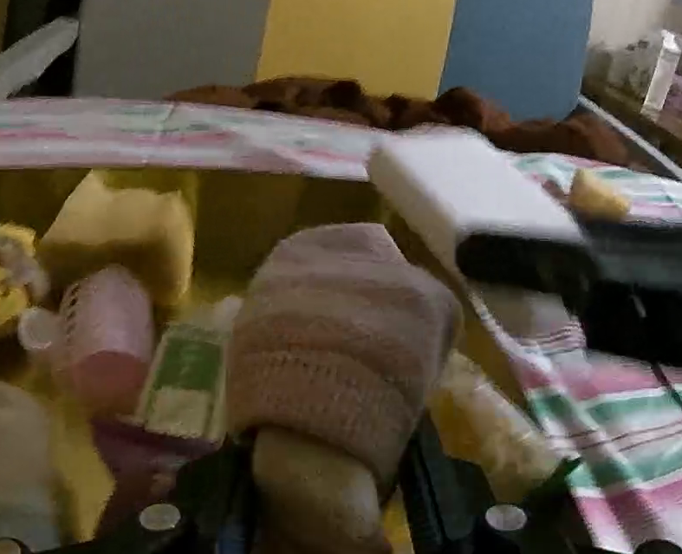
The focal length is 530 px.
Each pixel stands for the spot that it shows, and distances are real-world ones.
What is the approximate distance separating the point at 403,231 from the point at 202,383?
0.523ft

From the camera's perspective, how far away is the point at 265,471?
0.092m

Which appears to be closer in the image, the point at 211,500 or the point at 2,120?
the point at 211,500

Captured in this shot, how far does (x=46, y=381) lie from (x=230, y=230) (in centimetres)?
15.1

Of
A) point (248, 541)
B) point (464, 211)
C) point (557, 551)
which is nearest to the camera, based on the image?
point (557, 551)

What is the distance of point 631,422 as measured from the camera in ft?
0.879

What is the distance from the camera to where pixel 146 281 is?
0.848 ft

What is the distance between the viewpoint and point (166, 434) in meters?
0.166

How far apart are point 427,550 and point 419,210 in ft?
0.416

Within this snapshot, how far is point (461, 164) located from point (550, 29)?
1.099m

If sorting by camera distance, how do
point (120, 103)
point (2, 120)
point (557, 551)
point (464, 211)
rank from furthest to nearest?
point (120, 103) > point (2, 120) > point (464, 211) > point (557, 551)

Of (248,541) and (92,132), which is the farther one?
(92,132)

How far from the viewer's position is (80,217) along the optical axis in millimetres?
252

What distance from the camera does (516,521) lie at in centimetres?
7.4

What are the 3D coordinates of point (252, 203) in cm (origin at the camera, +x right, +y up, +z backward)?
(-5.4, 4.5, -32.2)

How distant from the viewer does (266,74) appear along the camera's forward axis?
0.988 meters

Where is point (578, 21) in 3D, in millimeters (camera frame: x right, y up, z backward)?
(567, 605, -1069)

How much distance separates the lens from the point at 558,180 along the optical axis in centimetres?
55.9

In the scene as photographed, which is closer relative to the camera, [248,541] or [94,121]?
[248,541]

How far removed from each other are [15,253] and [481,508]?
0.234 m

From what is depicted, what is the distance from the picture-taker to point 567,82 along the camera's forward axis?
1.119m

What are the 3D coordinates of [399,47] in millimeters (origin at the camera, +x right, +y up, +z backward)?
(121, 467, -1008)

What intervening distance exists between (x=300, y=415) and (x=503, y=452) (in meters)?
0.103
